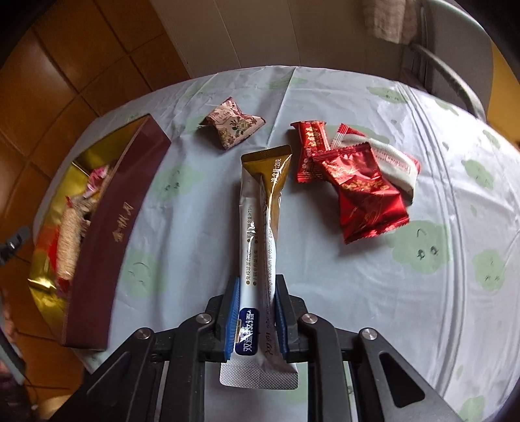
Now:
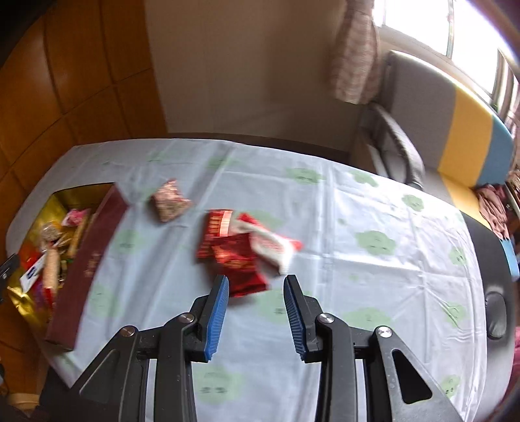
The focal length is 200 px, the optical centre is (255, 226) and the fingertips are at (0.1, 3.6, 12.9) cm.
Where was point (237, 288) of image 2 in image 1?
[369, 223]
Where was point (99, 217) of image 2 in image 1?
[128, 160]
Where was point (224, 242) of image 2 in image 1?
[334, 157]
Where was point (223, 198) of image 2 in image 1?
[305, 114]
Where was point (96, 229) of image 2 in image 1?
[126, 177]
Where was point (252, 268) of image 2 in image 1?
[387, 190]
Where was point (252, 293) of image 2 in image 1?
[391, 228]
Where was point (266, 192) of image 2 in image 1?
[356, 107]
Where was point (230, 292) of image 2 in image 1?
[355, 232]
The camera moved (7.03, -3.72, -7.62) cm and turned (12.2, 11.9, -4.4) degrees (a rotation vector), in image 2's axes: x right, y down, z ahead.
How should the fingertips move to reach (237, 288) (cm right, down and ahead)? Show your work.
Same point in image 1: (369, 223)
Lens distortion: too large to triangulate
Depth by eye ~ 20.4 cm
Right of the camera ~ -2.0 cm
Down from the camera ~ 6.6 cm
Offset = (right, down, depth) - fingertips = (-2.0, 6.6, 20.4) - (0.1, 3.6, 12.9) = (-2.1, 3.0, 7.5) cm
Would the fingertips close on that exact spot? no
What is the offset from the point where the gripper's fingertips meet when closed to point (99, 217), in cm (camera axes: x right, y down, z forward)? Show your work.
Same point in image 1: (128, 160)
Lens distortion: too large to triangulate
Depth by eye ~ 22.9 cm
Right of the camera ~ -23.0 cm
Down from the camera ~ -1.3 cm
Offset = (right, down, depth) - fingertips = (-23.0, -1.3, 22.9) - (0.1, 3.6, 12.9) = (-23.1, -4.9, 10.0) cm
Would the fingertips close on that exact spot? no
